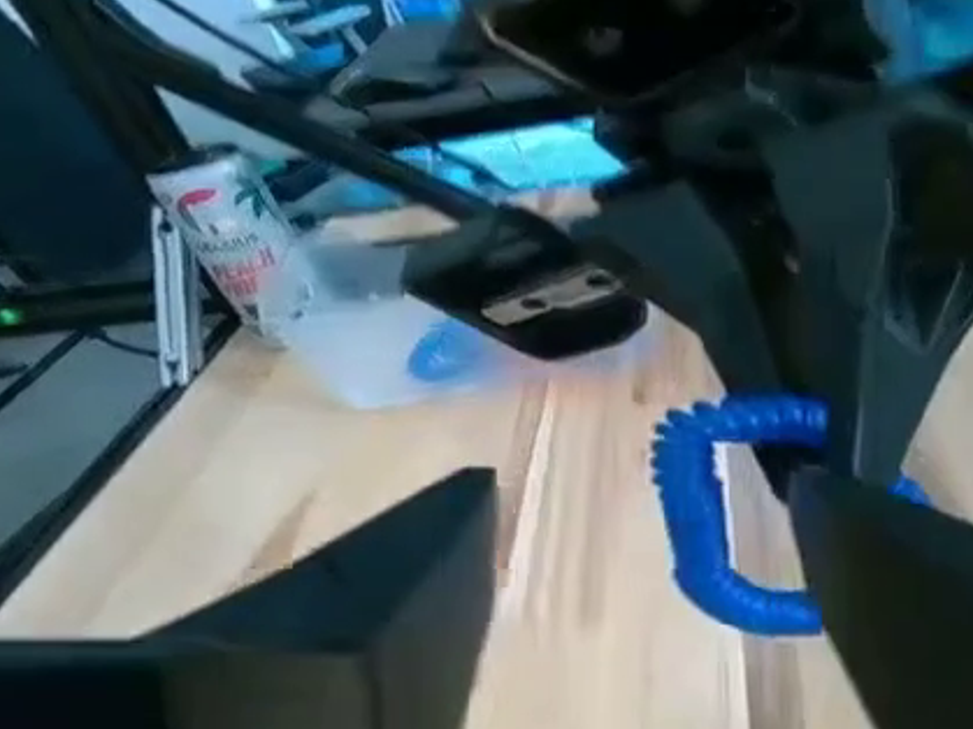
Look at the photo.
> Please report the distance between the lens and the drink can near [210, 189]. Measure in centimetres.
I'd say 49.7 cm.
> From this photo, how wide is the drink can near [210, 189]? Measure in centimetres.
Maybe 6.4 cm.
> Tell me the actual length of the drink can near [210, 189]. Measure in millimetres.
Approximately 99 mm.
